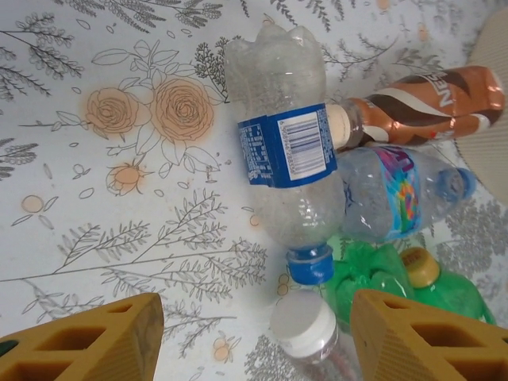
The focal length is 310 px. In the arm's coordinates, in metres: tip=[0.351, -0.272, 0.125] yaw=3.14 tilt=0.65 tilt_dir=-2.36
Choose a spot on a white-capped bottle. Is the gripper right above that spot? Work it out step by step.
White-capped bottle: pixel (305, 327)
Spot straight below the gripper: (170, 247)
Gap right in the image ≈ 0.067 m
Gap up in the image ≈ -0.047 m
Image right, in the arm's axes = (cos(yaw), sin(yaw)) = (cos(3.14), sin(3.14)) = (-1.000, 0.002)
Image up, in the arm's axes = (-sin(yaw), cos(yaw)) = (-0.002, -1.000)
Move = gap right × image right + gap up × image up = 0.067 × (-1.000, 0.002) + (-0.047) × (-0.002, -1.000) = (-0.067, 0.047) m
Target = tip + move = (0.351, -0.272) + (-0.067, 0.047) = (0.284, -0.225) m
Length of the move = √((-0.067)² + 0.047²) = 0.082 m
Lined up (within 0.02 m)? 0.082 ≥ 0.02, so no
